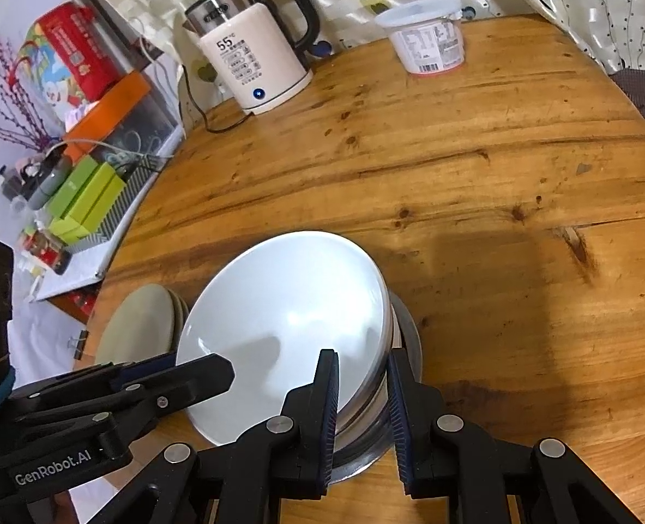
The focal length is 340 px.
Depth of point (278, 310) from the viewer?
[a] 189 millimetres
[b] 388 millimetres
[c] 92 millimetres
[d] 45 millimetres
[a] 189 millimetres
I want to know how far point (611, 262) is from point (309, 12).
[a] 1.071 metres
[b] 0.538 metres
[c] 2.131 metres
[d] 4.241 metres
[b] 0.538 metres
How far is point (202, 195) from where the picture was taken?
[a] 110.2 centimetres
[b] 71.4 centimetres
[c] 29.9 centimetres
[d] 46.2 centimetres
[d] 46.2 centimetres
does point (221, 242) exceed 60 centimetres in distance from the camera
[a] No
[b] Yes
[a] No
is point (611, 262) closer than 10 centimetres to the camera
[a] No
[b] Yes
[a] No
